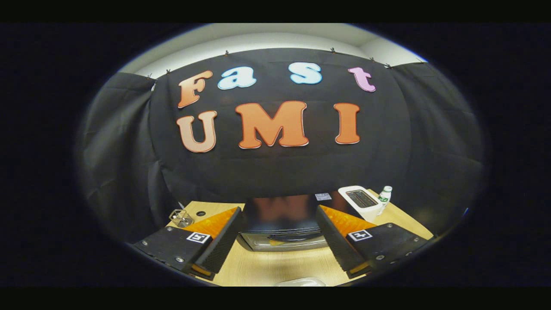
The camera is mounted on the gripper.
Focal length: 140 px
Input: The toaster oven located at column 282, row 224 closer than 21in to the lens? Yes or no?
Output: Yes.
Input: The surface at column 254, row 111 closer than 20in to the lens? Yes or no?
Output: No.
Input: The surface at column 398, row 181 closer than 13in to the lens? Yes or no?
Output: No.
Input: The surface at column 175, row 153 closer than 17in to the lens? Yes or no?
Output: No.
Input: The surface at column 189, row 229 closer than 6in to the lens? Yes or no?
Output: Yes.
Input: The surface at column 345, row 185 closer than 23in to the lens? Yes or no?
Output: No.
